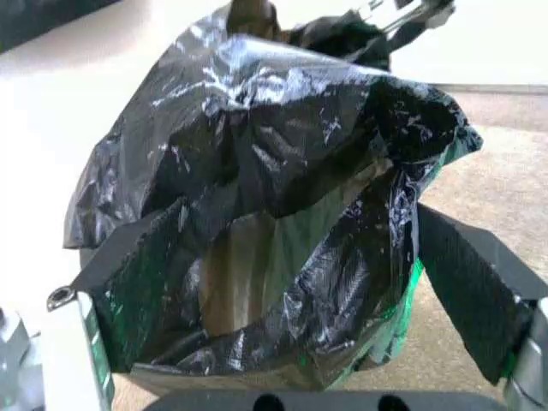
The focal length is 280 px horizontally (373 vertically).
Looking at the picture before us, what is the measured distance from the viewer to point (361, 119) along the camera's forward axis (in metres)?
0.113

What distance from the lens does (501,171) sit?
1.903 ft

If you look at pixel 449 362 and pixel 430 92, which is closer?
pixel 430 92

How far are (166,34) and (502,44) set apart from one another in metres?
0.845

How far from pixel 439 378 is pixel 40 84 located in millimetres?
703

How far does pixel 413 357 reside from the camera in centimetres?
37.4

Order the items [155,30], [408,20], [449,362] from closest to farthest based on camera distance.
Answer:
[408,20]
[449,362]
[155,30]

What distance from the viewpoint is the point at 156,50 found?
57.1cm

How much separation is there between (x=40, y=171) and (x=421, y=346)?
665 millimetres

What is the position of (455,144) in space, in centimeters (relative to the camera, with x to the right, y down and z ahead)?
(7.0, -1.8, 10.5)

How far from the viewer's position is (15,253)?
49.4 centimetres

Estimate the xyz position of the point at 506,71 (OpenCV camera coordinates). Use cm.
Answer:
(63.2, -27.7, 74.3)

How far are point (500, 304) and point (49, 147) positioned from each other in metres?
0.636

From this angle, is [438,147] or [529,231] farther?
[529,231]

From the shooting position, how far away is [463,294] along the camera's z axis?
3.57 inches

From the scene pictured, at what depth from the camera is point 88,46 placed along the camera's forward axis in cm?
50.0

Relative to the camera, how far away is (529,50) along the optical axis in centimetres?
69.2

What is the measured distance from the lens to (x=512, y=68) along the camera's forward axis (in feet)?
2.400

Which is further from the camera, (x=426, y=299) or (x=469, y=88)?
(x=469, y=88)

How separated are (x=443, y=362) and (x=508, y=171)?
40.3 centimetres

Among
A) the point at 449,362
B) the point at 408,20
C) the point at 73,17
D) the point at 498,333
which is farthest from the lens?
the point at 73,17

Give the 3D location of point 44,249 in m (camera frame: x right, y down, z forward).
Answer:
(-0.437, 0.060, 0.520)

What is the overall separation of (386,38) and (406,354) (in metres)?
0.307
